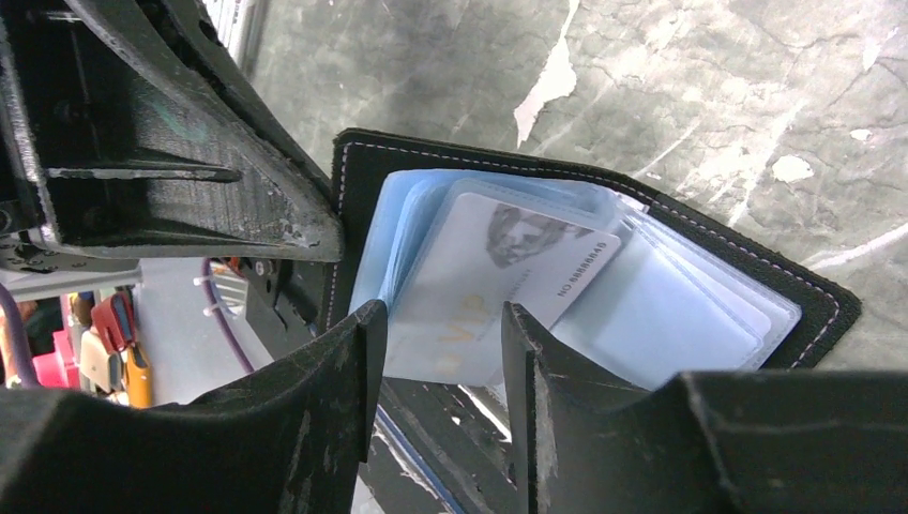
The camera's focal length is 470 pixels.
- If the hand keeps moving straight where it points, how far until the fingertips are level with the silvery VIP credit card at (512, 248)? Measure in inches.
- 0.3in forward.
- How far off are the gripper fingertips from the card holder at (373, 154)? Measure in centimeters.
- The gap is 5.5cm.
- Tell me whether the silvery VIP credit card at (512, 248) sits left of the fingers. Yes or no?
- No.
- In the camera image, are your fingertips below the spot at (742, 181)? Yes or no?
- Yes.
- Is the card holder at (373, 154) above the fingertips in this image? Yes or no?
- Yes.
